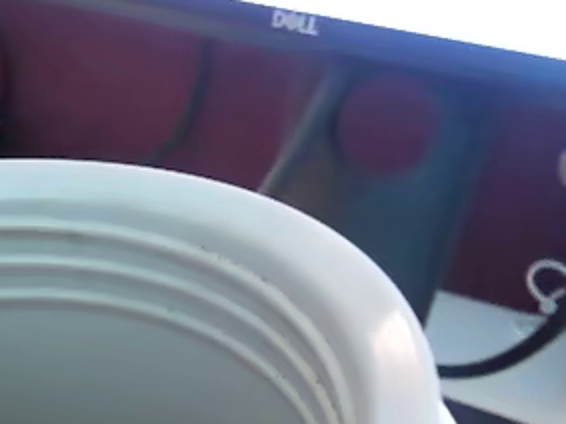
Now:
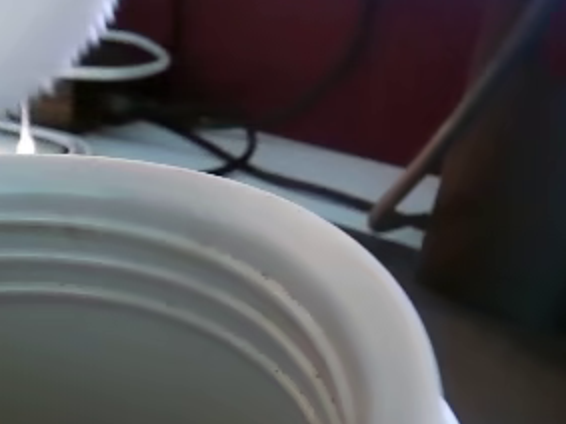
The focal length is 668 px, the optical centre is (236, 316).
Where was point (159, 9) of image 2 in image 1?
out of view
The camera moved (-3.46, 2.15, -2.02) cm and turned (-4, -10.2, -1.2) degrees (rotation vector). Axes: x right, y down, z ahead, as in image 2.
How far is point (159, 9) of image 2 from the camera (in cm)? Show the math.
Match in image 1: out of view, so can't triangulate
Depth by eye ≈ 56.2 cm
